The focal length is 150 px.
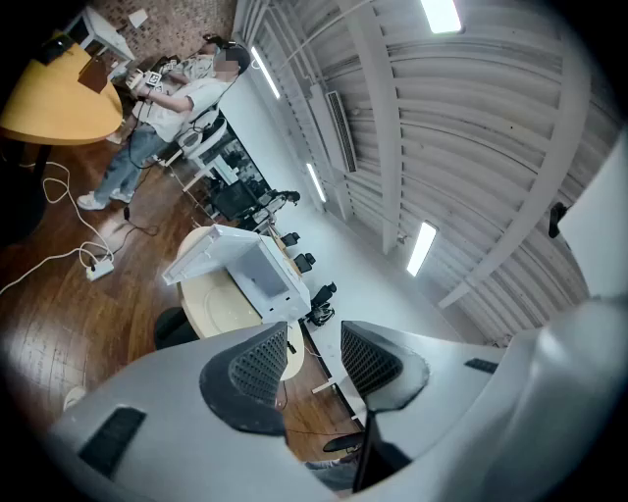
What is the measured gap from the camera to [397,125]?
134.9cm

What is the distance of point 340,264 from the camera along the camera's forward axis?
3.715 metres

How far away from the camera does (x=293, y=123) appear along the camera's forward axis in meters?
3.121

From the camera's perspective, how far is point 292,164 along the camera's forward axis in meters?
3.981

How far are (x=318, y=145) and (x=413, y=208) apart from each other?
265.6 cm

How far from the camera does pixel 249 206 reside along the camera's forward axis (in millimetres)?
2146

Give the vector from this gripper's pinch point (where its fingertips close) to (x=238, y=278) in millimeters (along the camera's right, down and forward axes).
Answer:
(-387, 86, 578)

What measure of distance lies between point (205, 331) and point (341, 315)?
3.031 m

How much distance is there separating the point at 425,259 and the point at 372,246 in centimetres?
189.7

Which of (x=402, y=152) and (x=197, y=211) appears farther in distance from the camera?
(x=197, y=211)

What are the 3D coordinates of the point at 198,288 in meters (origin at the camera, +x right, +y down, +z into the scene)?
(-0.422, 0.137, 0.450)

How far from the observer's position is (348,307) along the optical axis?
3.053 metres

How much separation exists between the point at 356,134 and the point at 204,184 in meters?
3.253

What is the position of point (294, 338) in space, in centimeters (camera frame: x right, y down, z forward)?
(-13.2, 58.4, 89.6)

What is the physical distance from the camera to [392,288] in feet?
9.520

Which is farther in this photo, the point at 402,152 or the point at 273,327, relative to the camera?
the point at 402,152

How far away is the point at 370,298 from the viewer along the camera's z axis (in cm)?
298.3

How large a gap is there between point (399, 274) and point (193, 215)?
417.2cm

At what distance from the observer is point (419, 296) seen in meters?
2.594

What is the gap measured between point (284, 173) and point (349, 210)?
2.250 metres

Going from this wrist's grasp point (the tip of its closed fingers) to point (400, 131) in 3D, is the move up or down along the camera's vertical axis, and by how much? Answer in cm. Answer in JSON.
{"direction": "up", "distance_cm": 159.8}

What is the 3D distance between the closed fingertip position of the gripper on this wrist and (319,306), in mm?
2994

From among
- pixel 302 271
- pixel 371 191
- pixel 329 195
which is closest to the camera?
pixel 371 191

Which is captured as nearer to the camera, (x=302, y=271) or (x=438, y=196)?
(x=438, y=196)

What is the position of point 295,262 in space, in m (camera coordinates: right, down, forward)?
(-0.462, 0.273, 3.596)

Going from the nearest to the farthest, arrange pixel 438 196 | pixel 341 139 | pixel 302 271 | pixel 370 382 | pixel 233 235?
1. pixel 370 382
2. pixel 233 235
3. pixel 438 196
4. pixel 341 139
5. pixel 302 271

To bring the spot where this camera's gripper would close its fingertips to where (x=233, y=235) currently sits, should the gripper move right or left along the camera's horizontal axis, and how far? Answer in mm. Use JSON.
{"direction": "left", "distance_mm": 246}
